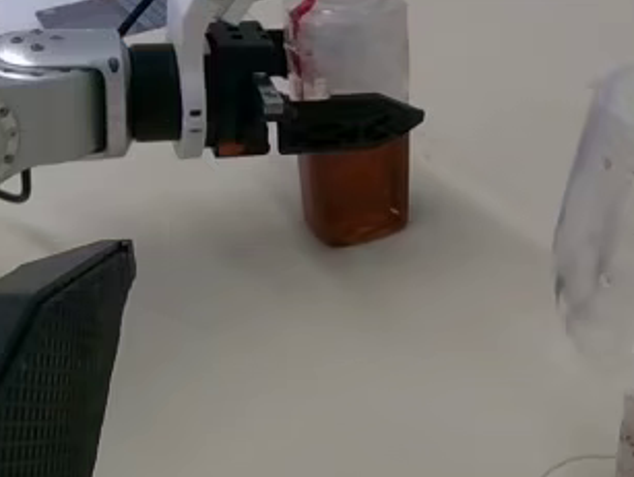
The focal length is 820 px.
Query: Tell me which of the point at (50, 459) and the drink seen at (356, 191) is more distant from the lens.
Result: Comparing how far the point at (50, 459) and the drink seen at (356, 191) are from the camera, the farther is the drink seen at (356, 191).
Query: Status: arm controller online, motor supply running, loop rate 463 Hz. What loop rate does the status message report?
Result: The reported loop rate is 463 Hz.
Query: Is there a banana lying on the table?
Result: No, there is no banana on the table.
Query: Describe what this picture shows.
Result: A robot arm with a black gripper is holding a clear container of reddish-brown liquid over a pale surface, with a clear, glass-like object on the right and a dark textured gripper finger at the lower left.
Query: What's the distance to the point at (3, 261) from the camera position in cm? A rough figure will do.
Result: Along the camera's viewing axis, the point at (3, 261) is 45cm out.
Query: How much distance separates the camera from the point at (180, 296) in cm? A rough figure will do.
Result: The camera is separated from the point at (180, 296) by 42cm.
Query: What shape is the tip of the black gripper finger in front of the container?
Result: It tapers to a point.
